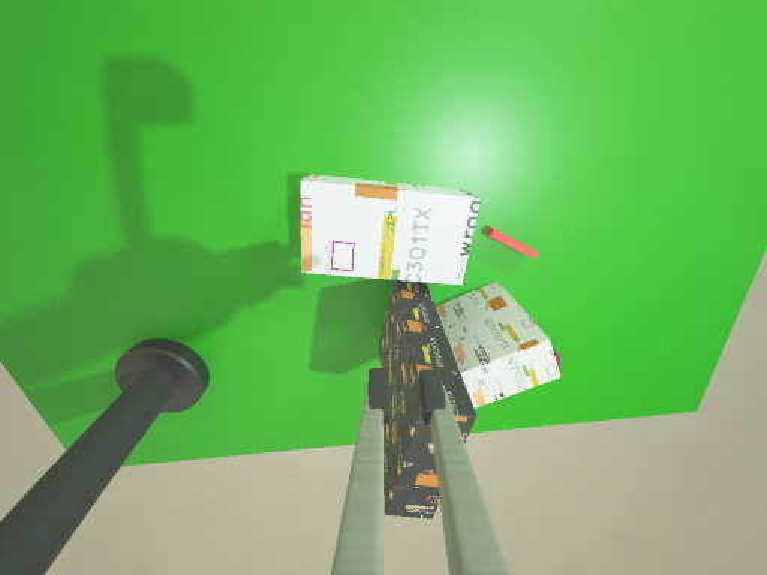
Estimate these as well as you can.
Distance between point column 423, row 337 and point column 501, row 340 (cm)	7.4 centimeters
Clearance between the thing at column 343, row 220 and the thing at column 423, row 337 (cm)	1.2 centimeters
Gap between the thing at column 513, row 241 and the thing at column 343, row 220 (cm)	2.6 centimeters
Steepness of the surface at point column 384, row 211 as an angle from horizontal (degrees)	0 degrees
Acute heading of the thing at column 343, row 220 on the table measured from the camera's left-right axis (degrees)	6 degrees
